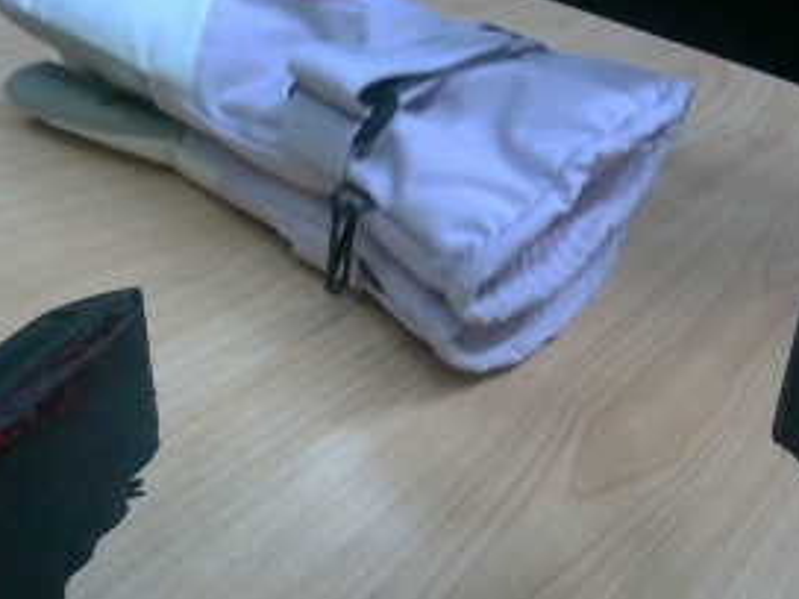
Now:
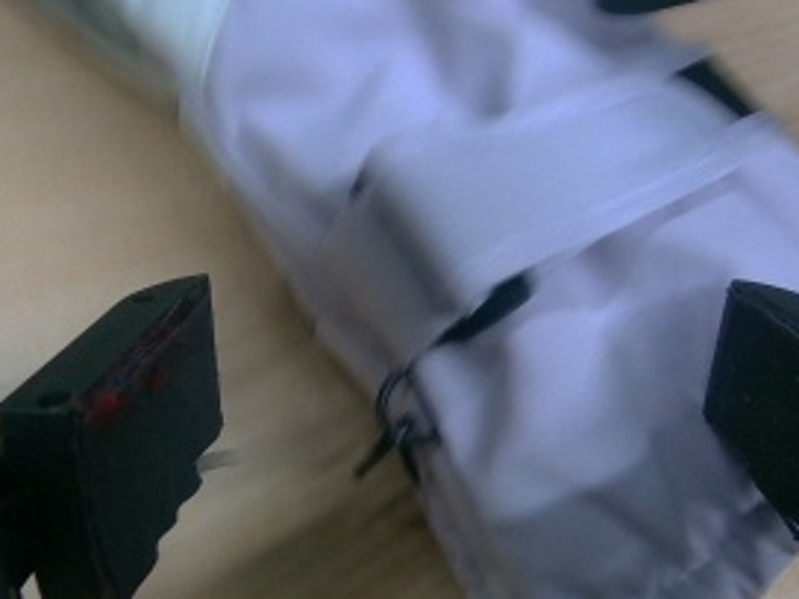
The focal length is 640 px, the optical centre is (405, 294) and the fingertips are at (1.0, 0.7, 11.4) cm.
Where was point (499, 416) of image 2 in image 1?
[399, 167]
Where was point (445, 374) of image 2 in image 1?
[364, 168]
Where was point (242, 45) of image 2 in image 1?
[212, 59]
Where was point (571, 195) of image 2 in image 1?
[413, 56]
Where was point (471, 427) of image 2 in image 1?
[386, 183]
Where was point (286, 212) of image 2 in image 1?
[257, 147]
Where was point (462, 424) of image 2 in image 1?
[380, 184]
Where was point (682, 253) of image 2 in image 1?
[489, 87]
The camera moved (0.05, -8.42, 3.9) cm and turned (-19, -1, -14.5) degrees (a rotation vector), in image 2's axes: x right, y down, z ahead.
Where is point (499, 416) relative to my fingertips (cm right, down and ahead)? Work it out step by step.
Match in image 1: (399, 167)
Lens distortion: small
With the camera's turn undone = (399, 167) rotated by (19, 1, 14.5) degrees = (476, -72)
Parallax in y = -72 - 416 = -488 px
Pixels from centre = -72 - 294 = -366 px
Depth = (focal length * move down - pixels from centre * move ahead) / parallax = (640 * (-8.42) - (-366) * 3.9) / (-488) = (-5388.8 - (-1427.4)) / (-488) = -3961.4 / (-488) = 8.1 cm
Right of the camera = (x - centre x) * depth / focal length = (499 - 405) * 8.1 / 640 = 1.2 cm
Down from the camera = (y - centre y) * depth / focal length = (416 - 294) * 8.1 / 640 = 1.5 cm
Offset = (right, down, depth) - fingertips = (1.2, 1.5, 8.1) - (1.0, 0.7, 11.4) = (0.2, 0.8, -3.3) cm
Would closing now pinch that exact spot? maybe
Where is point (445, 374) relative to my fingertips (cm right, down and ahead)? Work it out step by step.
Match in image 1: (364, 168)
Lens distortion: small
With the camera's turn undone = (364, 168) rotated by (19, 1, 14.5) degrees = (437, -81)
Parallax in y = -81 - 374 = -455 px
Pixels from centre = -81 - 294 = -375 px
Depth = (focal length * move down - pixels from centre * move ahead) / parallax = (640 * (-8.42) - (-375) * 3.9) / (-455) = (-5388.8 - (-1462.5)) / (-455) = -3926.3 / (-455) = 8.6 cm
Right of the camera = (x - centre x) * depth / focal length = (445 - 405) * 8.6 / 640 = 0.5 cm
Down from the camera = (y - centre y) * depth / focal length = (374 - 294) * 8.6 / 640 = 1.1 cm
Offset = (right, down, depth) - fingertips = (0.5, 1.1, 8.6) - (1.0, 0.7, 11.4) = (-0.5, 0.4, -2.8) cm
Would closing now pinch that exact spot? maybe
